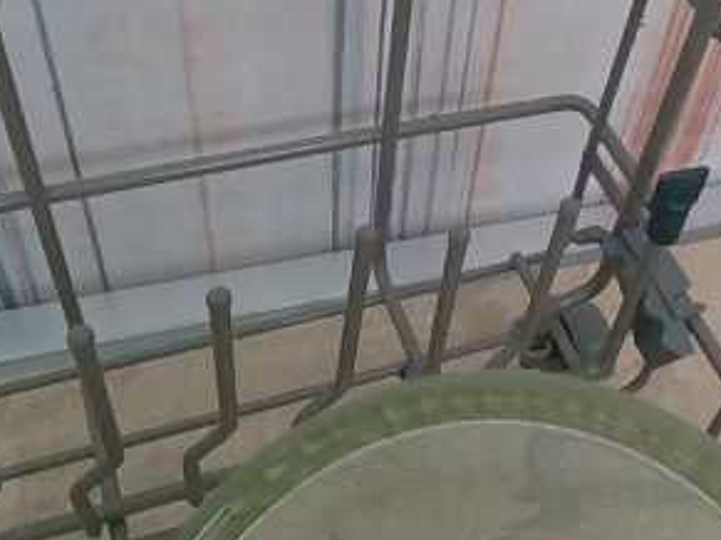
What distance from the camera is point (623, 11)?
0.332 meters

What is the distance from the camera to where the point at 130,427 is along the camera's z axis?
31.3cm

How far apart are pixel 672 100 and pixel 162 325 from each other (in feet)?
0.669

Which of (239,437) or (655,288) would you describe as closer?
(655,288)

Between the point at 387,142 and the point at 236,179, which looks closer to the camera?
the point at 387,142

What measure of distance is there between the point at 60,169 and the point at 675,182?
203 mm

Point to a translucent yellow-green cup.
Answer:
(454, 444)

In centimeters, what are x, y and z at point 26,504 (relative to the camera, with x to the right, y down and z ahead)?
(-9.5, 6.8, 29.3)

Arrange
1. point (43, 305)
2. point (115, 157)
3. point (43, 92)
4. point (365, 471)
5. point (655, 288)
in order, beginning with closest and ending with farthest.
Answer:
1. point (365, 471)
2. point (655, 288)
3. point (43, 92)
4. point (115, 157)
5. point (43, 305)

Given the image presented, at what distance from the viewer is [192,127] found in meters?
0.325

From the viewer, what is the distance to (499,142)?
0.365 m

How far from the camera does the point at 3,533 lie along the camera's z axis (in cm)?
26.6

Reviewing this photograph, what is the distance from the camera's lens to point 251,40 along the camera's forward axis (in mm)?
306

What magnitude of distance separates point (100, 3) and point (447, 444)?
0.748 ft

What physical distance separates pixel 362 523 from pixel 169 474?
0.713 feet

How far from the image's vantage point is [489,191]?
0.383m

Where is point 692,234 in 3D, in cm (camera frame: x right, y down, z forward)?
(13.9, -1.5, 39.2)

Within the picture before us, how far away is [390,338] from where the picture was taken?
33.0cm
